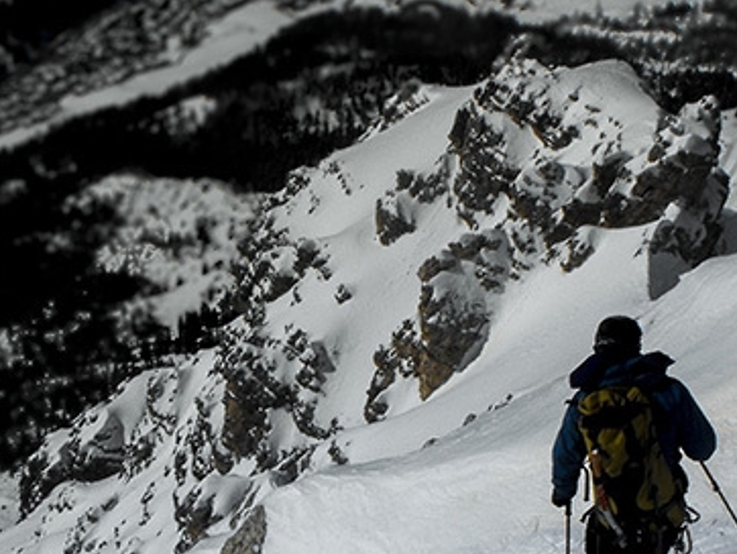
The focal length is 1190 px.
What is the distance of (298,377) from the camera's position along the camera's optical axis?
5962 centimetres

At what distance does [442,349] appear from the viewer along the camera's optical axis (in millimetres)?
44416

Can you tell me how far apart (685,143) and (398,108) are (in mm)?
42144

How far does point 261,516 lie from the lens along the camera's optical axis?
1809 cm

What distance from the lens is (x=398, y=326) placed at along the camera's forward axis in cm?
5301

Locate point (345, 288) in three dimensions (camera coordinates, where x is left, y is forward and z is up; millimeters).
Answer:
(1177, 61045, -599)

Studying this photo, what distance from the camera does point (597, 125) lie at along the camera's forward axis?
46.9 metres

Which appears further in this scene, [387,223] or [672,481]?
[387,223]

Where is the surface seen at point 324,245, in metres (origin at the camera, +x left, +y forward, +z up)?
(2.42, 67.07, 1.73)

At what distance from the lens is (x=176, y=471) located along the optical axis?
236 feet

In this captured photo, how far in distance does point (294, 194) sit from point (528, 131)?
30927mm

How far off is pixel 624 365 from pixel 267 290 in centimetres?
6415

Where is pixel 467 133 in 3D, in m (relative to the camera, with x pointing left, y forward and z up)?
(-4.68, 56.50, 6.72)

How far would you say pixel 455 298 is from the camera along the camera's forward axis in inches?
1750

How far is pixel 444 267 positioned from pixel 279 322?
18793 millimetres

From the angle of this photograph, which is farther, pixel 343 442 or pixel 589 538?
pixel 343 442

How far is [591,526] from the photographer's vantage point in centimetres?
897

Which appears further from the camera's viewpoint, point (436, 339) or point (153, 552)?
point (153, 552)

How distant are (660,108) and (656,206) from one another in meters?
6.51

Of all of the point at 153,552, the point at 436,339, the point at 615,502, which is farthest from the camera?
the point at 153,552

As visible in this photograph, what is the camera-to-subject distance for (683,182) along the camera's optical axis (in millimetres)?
38491

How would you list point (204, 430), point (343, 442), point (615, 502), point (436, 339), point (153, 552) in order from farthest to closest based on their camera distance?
1. point (204, 430)
2. point (153, 552)
3. point (436, 339)
4. point (343, 442)
5. point (615, 502)

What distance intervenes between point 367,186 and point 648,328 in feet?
166
